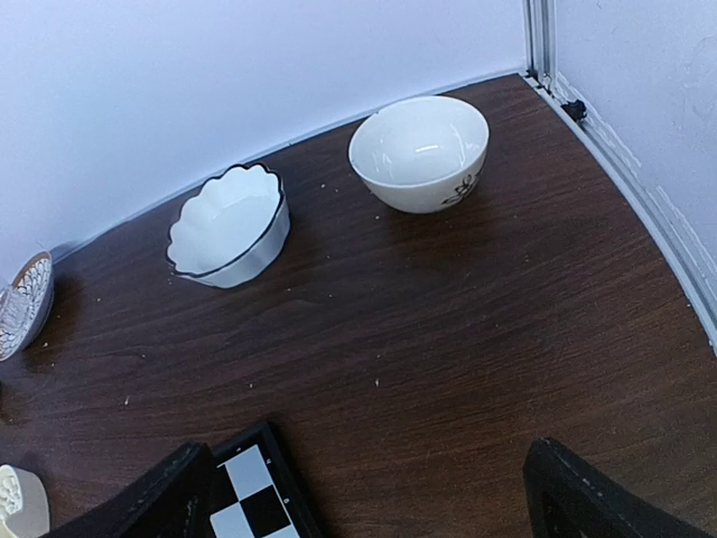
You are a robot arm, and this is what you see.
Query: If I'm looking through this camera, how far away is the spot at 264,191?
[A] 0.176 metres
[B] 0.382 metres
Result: [B] 0.382 metres
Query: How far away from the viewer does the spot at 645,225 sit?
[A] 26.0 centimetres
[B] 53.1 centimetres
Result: [A] 26.0 centimetres
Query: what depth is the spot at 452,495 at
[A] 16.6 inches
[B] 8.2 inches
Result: [B] 8.2 inches
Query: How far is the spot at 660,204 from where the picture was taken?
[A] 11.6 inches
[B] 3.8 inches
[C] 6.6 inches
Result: [A] 11.6 inches
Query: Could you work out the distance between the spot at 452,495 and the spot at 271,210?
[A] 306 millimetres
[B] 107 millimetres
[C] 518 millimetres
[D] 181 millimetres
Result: [A] 306 millimetres
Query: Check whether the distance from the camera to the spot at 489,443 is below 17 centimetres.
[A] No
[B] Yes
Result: [A] No
